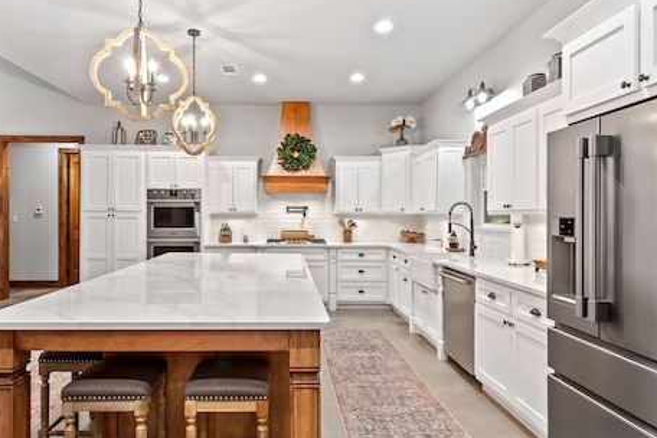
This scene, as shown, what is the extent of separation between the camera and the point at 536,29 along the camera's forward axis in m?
3.98

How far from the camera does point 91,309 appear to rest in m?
1.79

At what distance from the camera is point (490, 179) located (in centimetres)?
397

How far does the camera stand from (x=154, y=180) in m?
6.09

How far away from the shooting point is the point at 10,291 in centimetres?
720

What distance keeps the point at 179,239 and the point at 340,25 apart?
11.6 ft

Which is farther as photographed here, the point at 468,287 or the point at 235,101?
the point at 235,101

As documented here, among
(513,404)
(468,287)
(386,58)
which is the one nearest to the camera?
(513,404)

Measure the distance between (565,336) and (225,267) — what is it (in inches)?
82.2

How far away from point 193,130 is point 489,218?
2.97 m

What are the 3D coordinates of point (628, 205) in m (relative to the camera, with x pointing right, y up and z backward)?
(1.09, 0.05, -1.85)

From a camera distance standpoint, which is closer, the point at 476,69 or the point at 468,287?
the point at 468,287

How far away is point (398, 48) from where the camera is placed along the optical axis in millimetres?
4697

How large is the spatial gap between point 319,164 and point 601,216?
16.1 feet

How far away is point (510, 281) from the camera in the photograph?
2.98 metres

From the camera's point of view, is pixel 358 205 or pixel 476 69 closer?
pixel 476 69

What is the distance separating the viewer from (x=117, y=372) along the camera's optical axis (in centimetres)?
180

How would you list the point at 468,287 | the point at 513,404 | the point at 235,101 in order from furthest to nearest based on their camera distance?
the point at 235,101 → the point at 468,287 → the point at 513,404

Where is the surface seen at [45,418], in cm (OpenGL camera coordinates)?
(-149, -105, -233)

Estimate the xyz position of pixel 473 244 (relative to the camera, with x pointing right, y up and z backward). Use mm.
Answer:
(1396, -246, -4788)

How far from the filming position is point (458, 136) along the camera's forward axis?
560 cm

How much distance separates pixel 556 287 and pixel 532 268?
1.52m

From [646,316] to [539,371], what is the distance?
105 centimetres
